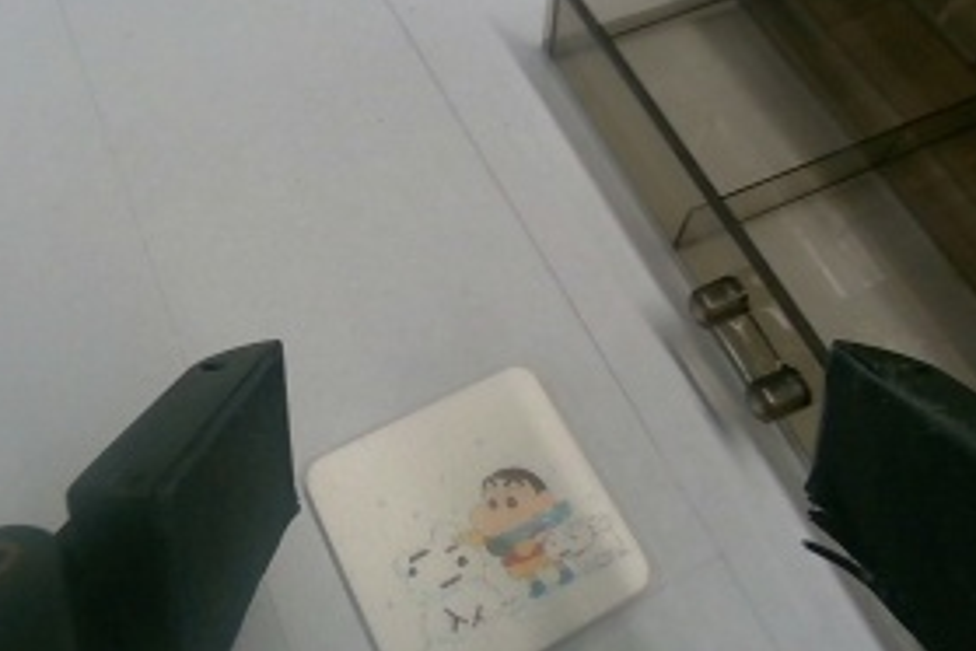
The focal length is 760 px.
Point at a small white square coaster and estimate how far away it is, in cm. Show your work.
Position in the image: (488, 554)
Endpoints: (353, 597), (594, 476)
Size in the image = √((594 - 353)² + (597 - 476)²) = 270 px
Actual size ≈ 5.7 cm
Distance = focal length × actual size / size in the image = 760 × 5.7 / 270 = 16.0 cm
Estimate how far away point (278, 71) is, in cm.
22.0
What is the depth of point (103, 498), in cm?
6.5
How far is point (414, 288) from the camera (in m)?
0.19
